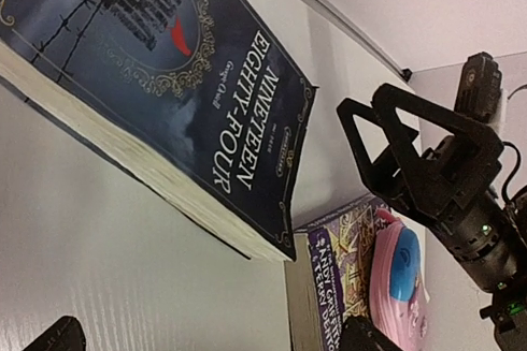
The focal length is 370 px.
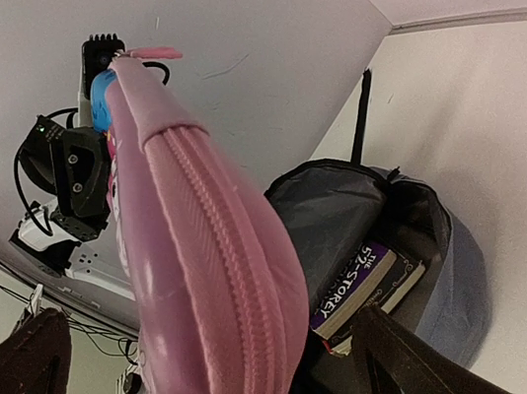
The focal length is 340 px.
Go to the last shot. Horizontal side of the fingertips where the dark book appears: right
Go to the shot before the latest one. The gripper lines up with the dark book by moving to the left.
